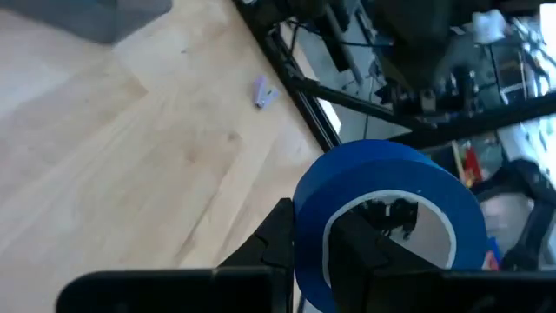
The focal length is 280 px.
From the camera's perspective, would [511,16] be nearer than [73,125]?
Yes

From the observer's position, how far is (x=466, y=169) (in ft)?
13.018

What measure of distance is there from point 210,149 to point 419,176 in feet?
1.058

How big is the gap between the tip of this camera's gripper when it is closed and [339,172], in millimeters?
31

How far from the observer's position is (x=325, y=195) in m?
0.086

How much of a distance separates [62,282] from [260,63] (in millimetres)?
444

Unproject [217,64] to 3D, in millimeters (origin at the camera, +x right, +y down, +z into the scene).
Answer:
(-96, -145, 429)

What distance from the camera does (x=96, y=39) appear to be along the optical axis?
0.281 m

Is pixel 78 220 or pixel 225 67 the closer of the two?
pixel 78 220

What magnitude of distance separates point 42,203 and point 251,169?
0.260 metres

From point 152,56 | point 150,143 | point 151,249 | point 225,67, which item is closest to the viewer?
point 151,249

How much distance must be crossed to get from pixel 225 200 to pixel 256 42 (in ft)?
1.079

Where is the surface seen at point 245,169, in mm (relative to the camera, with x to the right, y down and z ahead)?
(-52, 16, 422)

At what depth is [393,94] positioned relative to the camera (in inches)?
9.96

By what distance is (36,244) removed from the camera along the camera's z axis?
8.11 inches

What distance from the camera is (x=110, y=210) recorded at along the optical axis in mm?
254

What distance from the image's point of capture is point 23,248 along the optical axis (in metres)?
0.200

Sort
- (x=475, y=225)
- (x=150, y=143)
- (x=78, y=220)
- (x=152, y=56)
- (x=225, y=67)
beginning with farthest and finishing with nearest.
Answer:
(x=225, y=67) > (x=152, y=56) > (x=150, y=143) > (x=78, y=220) > (x=475, y=225)

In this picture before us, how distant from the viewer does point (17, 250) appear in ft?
0.647

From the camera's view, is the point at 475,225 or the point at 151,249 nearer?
the point at 475,225

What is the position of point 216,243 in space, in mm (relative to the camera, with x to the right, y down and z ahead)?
(-78, 103, 344)

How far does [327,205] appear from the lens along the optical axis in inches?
3.43

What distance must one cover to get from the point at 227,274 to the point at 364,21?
1.199 m

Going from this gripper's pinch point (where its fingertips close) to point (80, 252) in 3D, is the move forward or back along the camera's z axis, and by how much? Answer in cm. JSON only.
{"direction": "forward", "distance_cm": 11.7}

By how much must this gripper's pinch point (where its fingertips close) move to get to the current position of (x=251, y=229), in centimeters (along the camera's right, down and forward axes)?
(-5.1, 8.1, 29.1)

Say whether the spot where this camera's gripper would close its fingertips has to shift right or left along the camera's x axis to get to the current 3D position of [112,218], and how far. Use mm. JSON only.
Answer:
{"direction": "left", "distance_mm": 162}

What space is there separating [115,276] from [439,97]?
0.259 m
